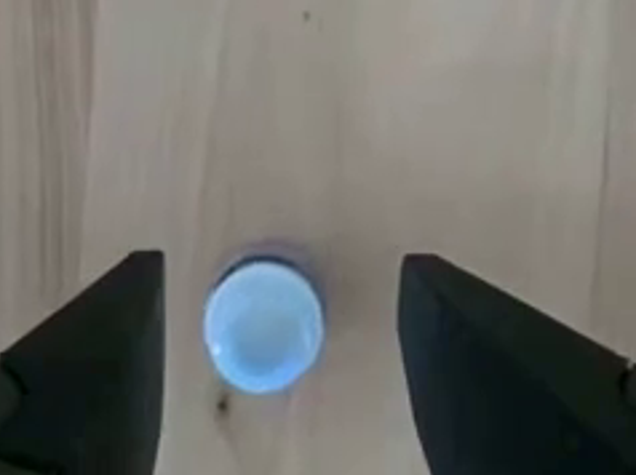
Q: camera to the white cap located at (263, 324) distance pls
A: About 12.2cm.
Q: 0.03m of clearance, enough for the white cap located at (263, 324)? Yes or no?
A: Yes.
